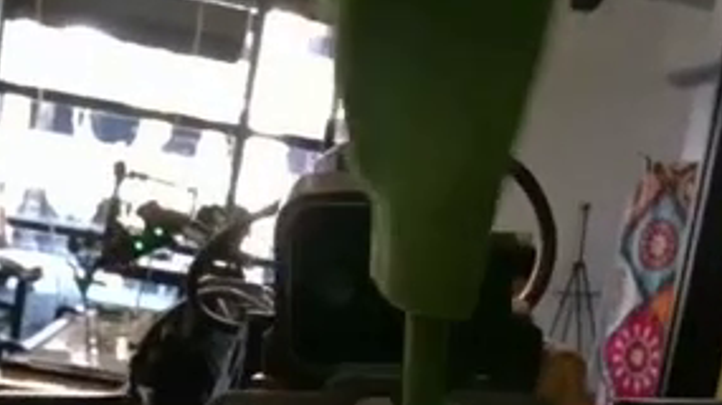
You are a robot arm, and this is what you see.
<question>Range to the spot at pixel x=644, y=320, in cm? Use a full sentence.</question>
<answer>In this image, the depth of the spot at pixel x=644, y=320 is roughly 347.1 cm.</answer>
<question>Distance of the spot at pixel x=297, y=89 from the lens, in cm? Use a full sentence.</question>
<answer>The z-distance from the camera to the spot at pixel x=297, y=89 is 478.2 cm.</answer>
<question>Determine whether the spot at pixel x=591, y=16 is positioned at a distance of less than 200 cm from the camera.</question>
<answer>No.</answer>
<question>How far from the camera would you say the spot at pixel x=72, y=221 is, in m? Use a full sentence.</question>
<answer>From the lens, the spot at pixel x=72, y=221 is about 4.196 m away.</answer>
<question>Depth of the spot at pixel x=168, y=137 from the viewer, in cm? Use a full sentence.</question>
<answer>The camera sees the spot at pixel x=168, y=137 at a depth of 453.5 cm.</answer>
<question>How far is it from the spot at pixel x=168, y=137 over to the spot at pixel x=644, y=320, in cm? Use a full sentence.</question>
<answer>Between the spot at pixel x=168, y=137 and the spot at pixel x=644, y=320, the distance is 263.4 cm.</answer>
